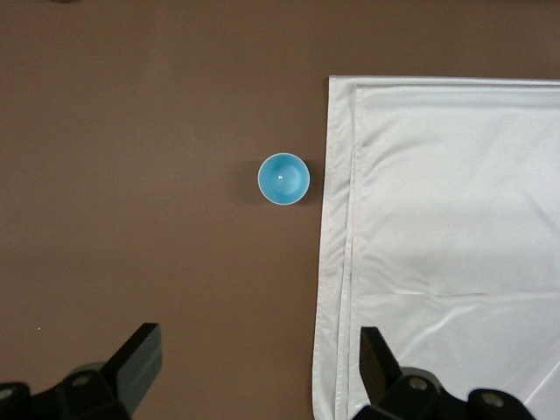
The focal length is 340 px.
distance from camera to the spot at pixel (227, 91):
576 millimeters
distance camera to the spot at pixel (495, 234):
574 millimeters
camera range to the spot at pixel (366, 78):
561 millimeters
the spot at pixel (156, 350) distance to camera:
146 millimeters
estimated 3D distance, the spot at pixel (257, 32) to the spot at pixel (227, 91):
109 millimeters
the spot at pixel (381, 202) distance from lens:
578 millimeters
